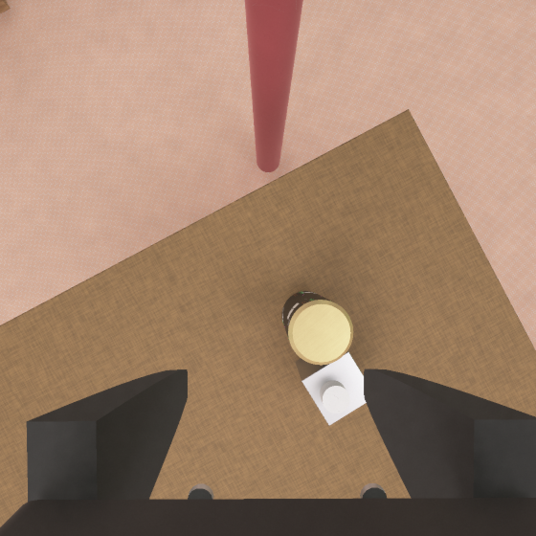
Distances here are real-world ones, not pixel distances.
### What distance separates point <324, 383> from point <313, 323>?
9 cm

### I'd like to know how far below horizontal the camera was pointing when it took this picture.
89°

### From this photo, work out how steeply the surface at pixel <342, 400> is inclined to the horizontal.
0°

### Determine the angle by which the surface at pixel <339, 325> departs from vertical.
90°

